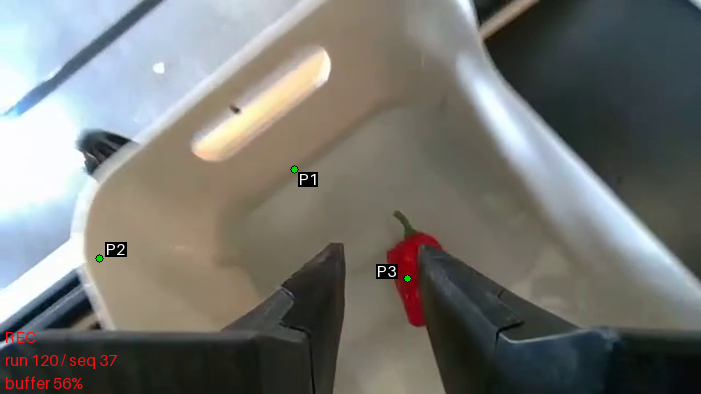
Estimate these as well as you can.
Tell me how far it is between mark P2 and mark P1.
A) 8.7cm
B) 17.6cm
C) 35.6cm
A
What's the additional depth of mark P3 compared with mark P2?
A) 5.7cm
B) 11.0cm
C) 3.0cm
C
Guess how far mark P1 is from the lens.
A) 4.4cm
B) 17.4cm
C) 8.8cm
B
